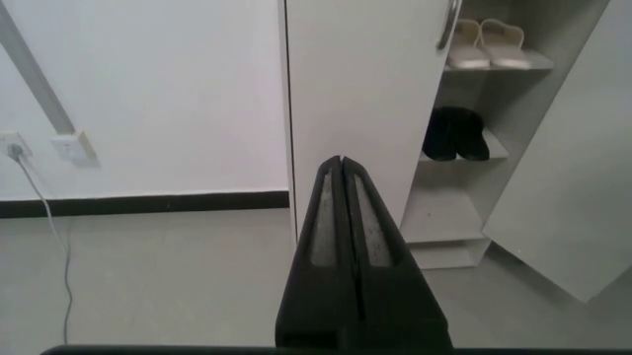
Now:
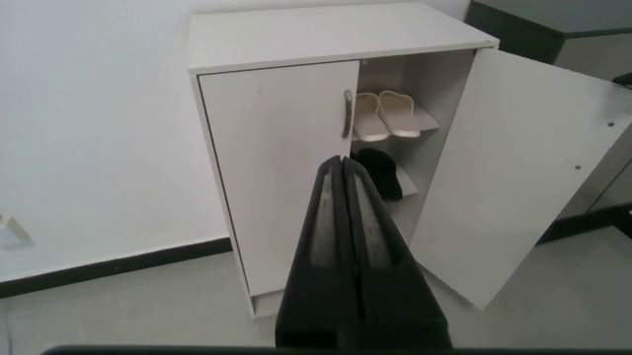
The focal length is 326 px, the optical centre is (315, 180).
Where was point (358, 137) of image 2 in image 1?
[452, 64]
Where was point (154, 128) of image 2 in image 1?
[225, 50]
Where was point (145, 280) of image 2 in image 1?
[194, 222]
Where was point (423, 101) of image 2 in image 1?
[534, 38]
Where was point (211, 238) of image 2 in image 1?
[269, 189]
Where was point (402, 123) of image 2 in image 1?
[508, 54]
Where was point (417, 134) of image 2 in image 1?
[527, 66]
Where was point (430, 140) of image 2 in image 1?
[536, 89]
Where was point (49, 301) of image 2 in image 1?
[106, 226]
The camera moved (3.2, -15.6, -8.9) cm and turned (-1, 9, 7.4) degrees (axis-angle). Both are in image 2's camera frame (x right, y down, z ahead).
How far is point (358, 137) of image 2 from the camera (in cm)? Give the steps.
In image 1: (452, 64)
Lens distortion: small
Corrected for the turn = (452, 64) rotated by (1, -9, -7.4) degrees = (380, 50)
Disparity in y = 50 − 137 = -87 px
Pixels from centre = 50 − 180 = -130 px
Depth = (focal length × move down − pixels from centre × move ahead) ÷ disparity = (326 × (-15.6) − (-130) × (-8.9)) ÷ (-87) = (-5085.6 − 1157) ÷ (-87) = -6242.6 ÷ (-87) = 71.8 cm
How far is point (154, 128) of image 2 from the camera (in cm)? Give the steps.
In image 1: (225, 50)
Lens distortion: small
Corrected for the turn = (225, 50) rotated by (1, -9, -7.4) degrees = (148, 52)
Disparity in y = 52 − 128 = -76 px
Pixels from centre = 52 − 180 = -128 px
Depth = (focal length × move down − pixels from centre × move ahead) ÷ disparity = (326 × (-15.6) − (-128) × (-8.9)) ÷ (-76) = (-5085.6 − 1139.2) ÷ (-76) = -6224.8 ÷ (-76) = 81.9 cm
